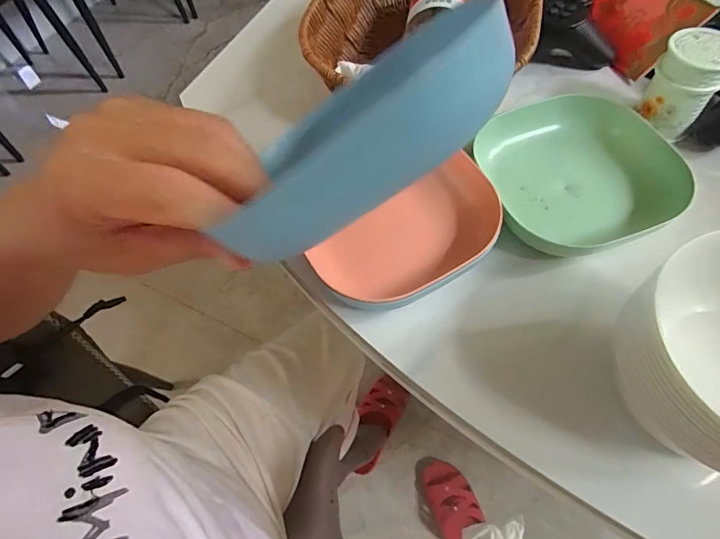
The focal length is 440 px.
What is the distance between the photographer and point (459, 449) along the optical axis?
3.177 ft

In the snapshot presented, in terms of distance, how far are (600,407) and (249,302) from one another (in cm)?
97.0

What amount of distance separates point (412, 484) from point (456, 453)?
0.384ft

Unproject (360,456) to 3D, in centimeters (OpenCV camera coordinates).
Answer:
(0.2, 39.3, 93.4)

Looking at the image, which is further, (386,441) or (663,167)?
(386,441)

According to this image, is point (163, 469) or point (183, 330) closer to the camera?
point (163, 469)

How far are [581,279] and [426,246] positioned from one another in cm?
11.4

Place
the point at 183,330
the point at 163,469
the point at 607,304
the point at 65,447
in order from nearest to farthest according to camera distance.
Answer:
the point at 65,447 → the point at 163,469 → the point at 607,304 → the point at 183,330

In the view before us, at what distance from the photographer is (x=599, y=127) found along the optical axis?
0.357m

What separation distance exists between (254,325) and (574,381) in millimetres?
945

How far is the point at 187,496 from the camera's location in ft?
0.924

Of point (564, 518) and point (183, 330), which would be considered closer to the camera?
point (564, 518)

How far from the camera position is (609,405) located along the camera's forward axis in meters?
0.278

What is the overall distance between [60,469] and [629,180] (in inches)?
16.16

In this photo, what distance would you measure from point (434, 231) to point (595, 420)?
0.533 ft

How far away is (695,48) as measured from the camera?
0.329 m

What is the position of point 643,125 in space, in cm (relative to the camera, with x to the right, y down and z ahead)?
(22.1, -11.2, 34.0)

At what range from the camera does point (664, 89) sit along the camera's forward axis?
0.347 m

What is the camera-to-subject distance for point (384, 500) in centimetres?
91.2

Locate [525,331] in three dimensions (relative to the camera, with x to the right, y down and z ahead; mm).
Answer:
(113, 43, 300)

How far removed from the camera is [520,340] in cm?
30.0

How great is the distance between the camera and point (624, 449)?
10.35 inches

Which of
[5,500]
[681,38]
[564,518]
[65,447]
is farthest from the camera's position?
[564,518]
